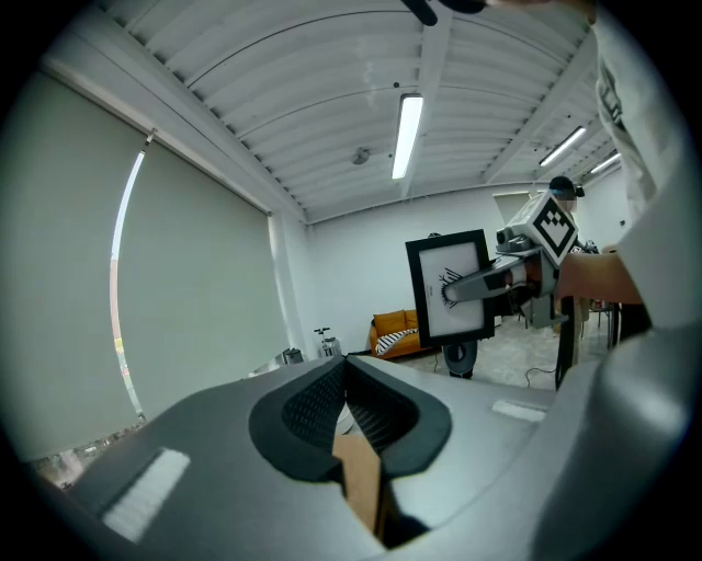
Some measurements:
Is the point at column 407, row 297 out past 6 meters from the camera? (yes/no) No
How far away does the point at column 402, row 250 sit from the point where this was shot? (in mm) 2946
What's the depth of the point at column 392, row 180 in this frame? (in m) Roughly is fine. 2.55
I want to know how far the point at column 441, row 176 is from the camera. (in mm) 2581
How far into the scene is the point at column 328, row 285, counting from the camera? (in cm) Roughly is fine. 306
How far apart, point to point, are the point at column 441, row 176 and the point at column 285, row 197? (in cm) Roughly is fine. 280
